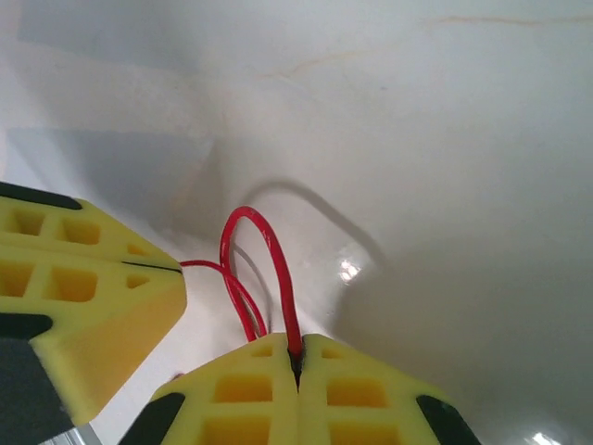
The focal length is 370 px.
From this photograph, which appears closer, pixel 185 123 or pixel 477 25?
pixel 477 25

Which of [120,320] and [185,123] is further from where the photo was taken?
[185,123]

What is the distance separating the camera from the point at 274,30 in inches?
3.81

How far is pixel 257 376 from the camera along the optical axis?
71 millimetres

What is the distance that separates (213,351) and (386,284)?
0.244 feet

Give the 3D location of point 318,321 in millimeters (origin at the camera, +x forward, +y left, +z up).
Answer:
(104, -7, -28)

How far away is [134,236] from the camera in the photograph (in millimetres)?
107

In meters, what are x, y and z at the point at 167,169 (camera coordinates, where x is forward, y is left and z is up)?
(0.131, 0.046, 0.019)

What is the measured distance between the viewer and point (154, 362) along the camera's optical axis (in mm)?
157

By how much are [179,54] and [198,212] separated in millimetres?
53

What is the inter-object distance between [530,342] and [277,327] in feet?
0.219

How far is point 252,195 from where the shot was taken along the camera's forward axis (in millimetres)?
110

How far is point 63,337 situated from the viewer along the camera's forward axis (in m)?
0.072

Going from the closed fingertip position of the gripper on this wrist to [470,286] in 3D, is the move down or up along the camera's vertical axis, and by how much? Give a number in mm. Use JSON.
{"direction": "up", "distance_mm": 20}

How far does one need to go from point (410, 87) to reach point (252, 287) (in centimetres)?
7.3

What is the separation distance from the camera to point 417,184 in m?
0.082

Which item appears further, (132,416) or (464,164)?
(132,416)

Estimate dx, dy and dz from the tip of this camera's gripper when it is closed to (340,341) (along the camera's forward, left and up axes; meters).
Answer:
(0.007, -0.011, 0.001)

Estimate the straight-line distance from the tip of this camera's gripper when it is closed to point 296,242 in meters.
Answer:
0.030

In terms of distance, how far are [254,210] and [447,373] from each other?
0.208ft

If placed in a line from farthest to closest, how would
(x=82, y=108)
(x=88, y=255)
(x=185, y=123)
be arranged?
(x=82, y=108) > (x=185, y=123) > (x=88, y=255)

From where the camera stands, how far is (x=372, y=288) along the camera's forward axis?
93 millimetres

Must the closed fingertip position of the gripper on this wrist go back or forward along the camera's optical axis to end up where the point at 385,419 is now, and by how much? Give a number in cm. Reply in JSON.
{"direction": "back", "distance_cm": 3.7}

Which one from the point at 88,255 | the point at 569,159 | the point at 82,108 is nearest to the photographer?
the point at 569,159

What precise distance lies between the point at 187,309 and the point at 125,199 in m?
0.053

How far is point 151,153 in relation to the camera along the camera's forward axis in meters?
0.135

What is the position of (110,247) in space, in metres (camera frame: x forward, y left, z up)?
(0.099, 0.050, -0.007)
